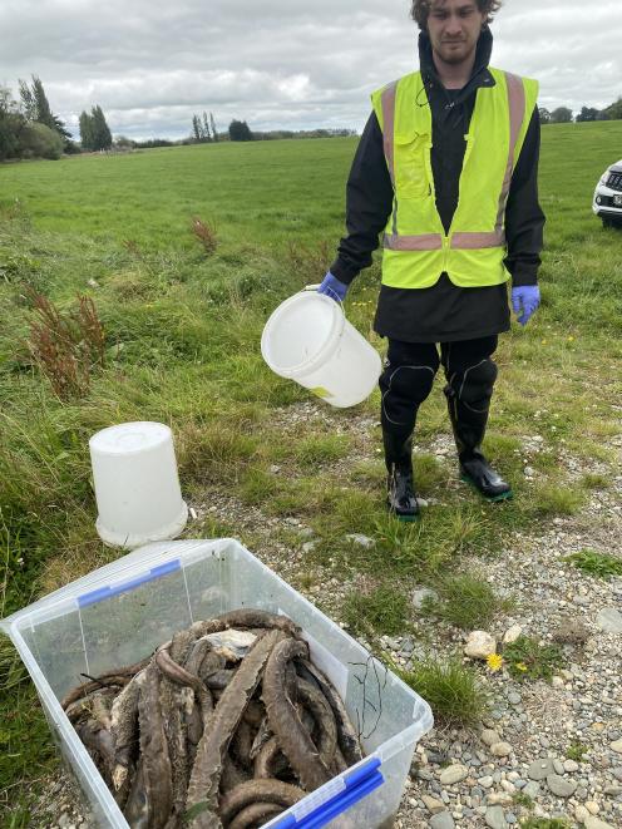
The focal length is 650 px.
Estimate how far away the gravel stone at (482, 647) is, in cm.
243.8
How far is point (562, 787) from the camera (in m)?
1.938
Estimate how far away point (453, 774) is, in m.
1.992
